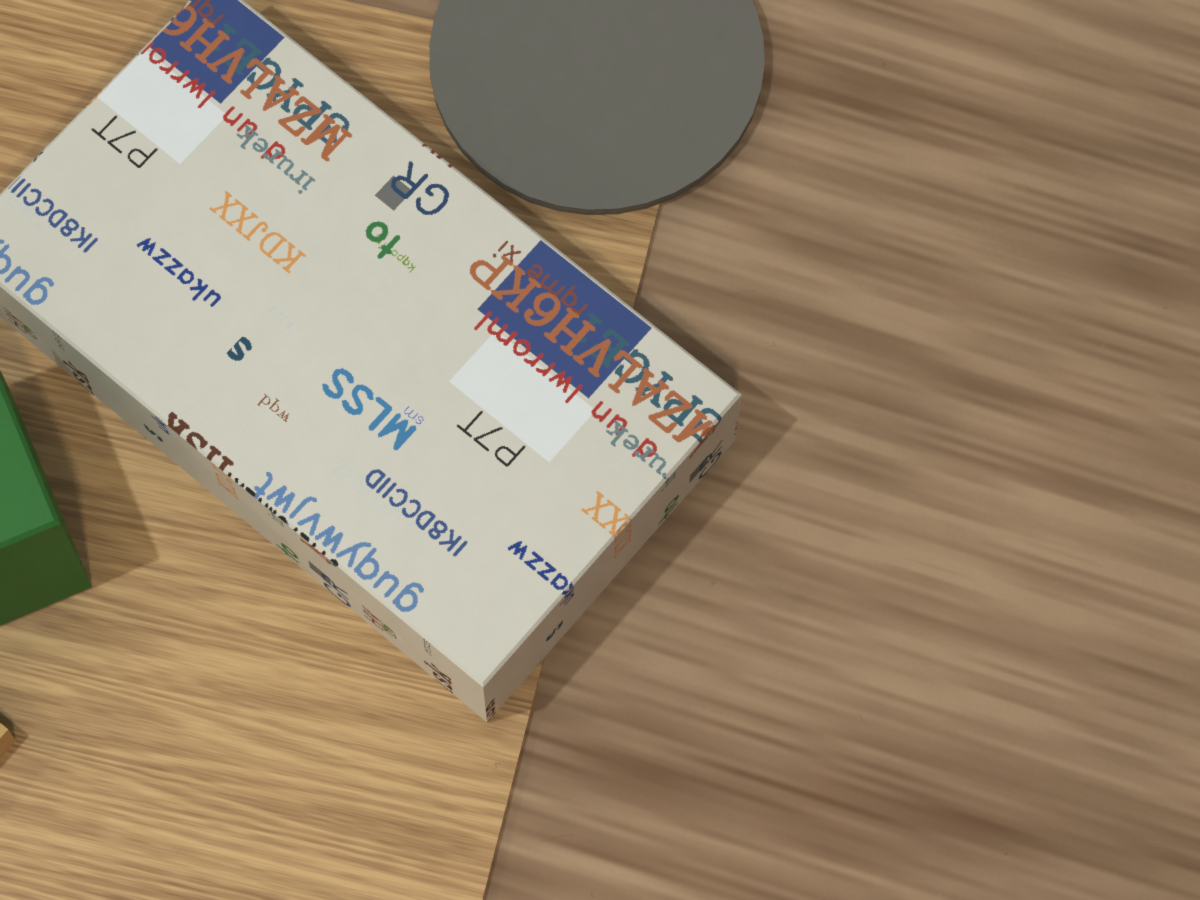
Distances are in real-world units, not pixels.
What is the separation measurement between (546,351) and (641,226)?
2.61 inches

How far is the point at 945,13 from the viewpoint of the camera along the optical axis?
0.912 meters

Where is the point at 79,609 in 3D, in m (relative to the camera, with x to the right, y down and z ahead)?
(-0.133, 0.041, 0.855)

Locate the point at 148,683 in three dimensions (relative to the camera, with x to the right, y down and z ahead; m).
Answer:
(-0.114, 0.059, 0.849)

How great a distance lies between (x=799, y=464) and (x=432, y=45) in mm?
152

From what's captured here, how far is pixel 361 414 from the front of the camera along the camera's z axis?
2.733 feet

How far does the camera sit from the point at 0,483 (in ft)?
2.643

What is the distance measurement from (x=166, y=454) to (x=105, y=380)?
3.2 cm

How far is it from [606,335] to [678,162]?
7.2cm

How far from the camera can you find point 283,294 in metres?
0.843

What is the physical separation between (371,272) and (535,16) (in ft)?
0.334

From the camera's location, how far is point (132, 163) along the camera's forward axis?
0.854 meters

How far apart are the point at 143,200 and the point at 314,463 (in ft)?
0.274

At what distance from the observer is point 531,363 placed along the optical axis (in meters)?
0.837

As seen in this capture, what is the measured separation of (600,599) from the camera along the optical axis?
85.9 cm

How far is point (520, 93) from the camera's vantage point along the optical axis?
897 millimetres

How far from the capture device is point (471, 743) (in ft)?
2.771

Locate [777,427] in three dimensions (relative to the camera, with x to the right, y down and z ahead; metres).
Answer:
(0.046, -0.006, 0.874)
